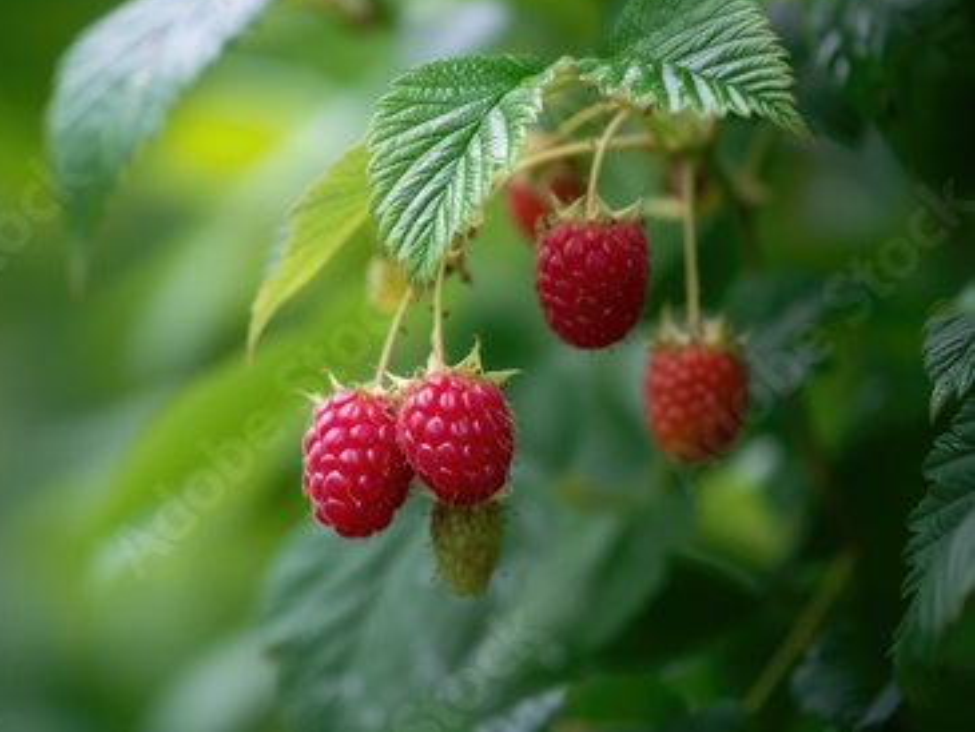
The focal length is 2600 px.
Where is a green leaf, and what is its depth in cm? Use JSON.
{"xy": [447, 150], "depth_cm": 35.6}
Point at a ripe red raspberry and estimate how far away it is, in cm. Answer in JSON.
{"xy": [353, 463], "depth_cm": 37.5}
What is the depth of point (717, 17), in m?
0.360
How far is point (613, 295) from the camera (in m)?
0.373
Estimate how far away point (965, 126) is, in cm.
43.3
